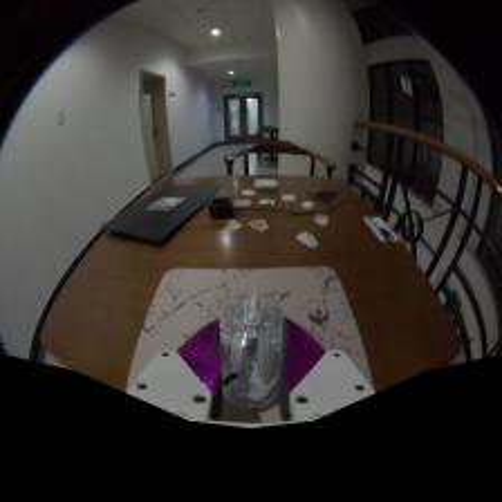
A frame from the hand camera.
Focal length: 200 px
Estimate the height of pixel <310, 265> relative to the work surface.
approx. 0.0 inches
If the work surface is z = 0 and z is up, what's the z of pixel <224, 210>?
approx. 0.7 inches
